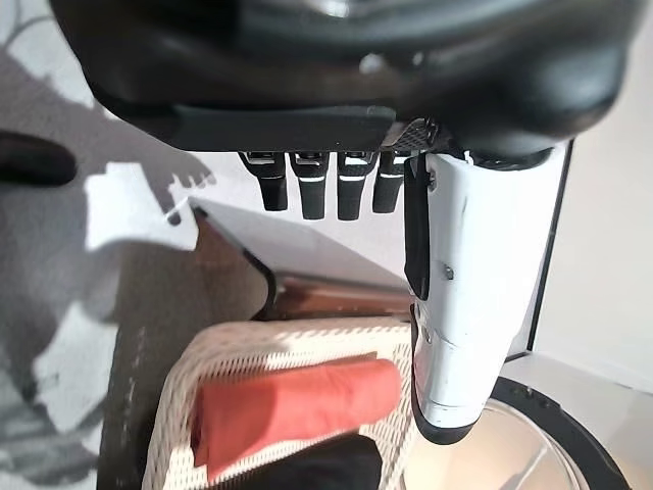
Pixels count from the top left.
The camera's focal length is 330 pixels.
**What is the Euclidean distance between the point at (578, 191) and the red roll located at (297, 409)?
A: 5268 millimetres B: 3000 millimetres C: 1708 millimetres**
C

**Which is the more faraway one, the point at (578, 191) or the red roll located at (297, 409)?
A: the point at (578, 191) B: the red roll located at (297, 409)**
A

**Is it the point at (120, 346) or the point at (585, 140) that's closer to the camera?
A: the point at (585, 140) B: the point at (120, 346)**
B

**Please report the distance between the lens and the point at (343, 303).
A: 349 millimetres B: 662 millimetres C: 1257 millimetres D: 184 millimetres**
A

**Tell me how far into the scene the point at (566, 291) sits, measured from the camera.
A: 1053 millimetres B: 1549 millimetres**
B

